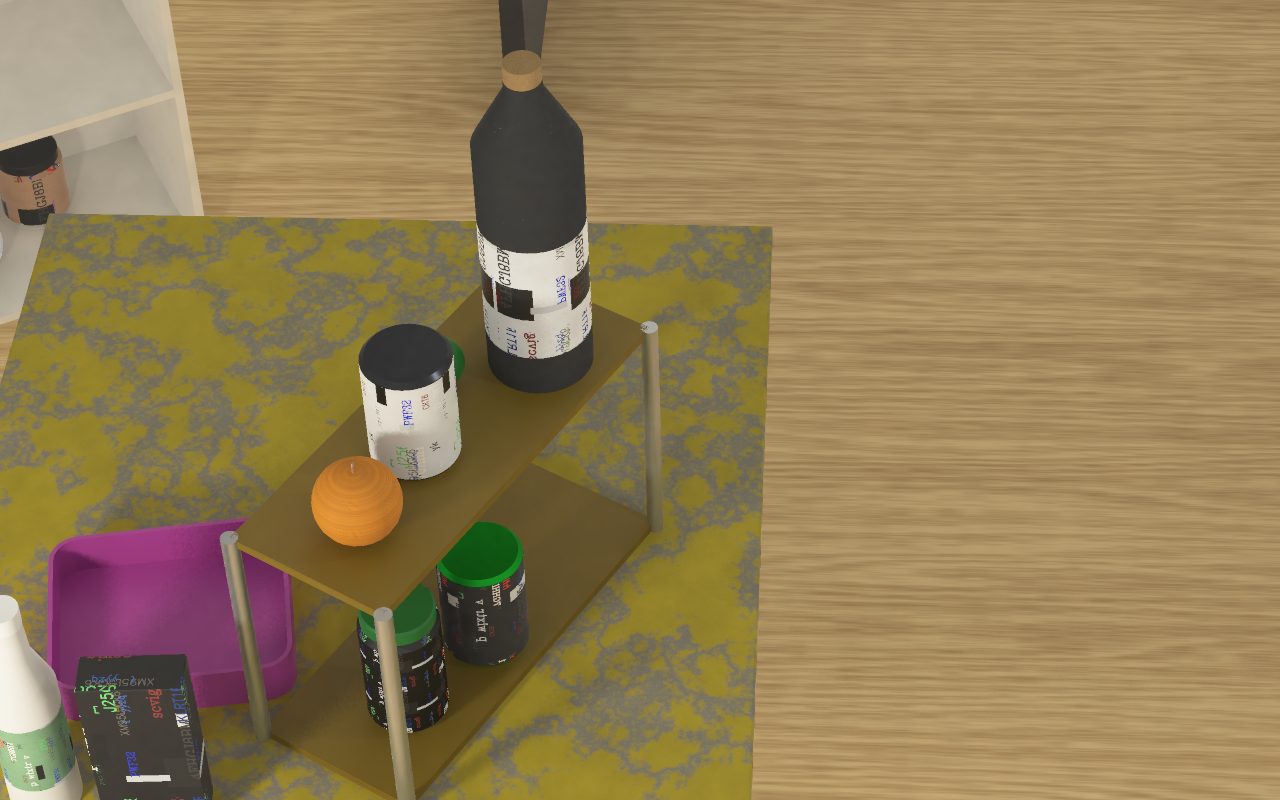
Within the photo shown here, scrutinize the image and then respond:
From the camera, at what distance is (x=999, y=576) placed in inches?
140.36

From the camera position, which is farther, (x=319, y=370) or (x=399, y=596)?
(x=319, y=370)

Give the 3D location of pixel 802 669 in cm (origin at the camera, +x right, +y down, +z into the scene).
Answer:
(18.3, 30.3, 347.4)

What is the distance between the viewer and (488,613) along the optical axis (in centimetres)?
258.4

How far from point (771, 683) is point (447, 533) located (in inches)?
43.32

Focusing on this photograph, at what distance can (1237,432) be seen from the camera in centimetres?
371.9

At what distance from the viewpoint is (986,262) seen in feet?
12.94

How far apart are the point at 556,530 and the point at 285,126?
1557 millimetres

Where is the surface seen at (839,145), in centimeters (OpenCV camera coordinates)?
(26.6, -33.9, 411.2)

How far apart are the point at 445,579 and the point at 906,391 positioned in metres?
1.32

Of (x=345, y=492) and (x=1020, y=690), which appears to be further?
(x=1020, y=690)

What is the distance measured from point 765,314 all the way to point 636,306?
124mm

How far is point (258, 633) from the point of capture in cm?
267.7

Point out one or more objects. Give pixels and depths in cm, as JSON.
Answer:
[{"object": "can", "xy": [410, 400], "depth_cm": 239.6}, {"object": "box", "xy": [142, 727], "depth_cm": 244.4}]

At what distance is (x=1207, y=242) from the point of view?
12.989 ft

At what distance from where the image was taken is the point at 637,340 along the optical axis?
8.443 ft

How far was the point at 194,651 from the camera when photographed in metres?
2.66

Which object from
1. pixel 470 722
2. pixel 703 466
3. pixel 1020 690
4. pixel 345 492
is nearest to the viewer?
pixel 345 492
